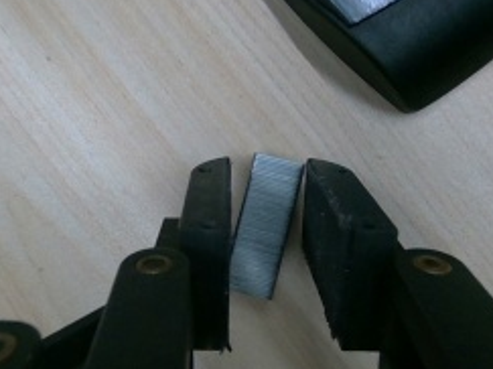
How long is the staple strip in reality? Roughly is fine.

3 centimeters

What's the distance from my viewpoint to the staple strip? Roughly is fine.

9 centimeters

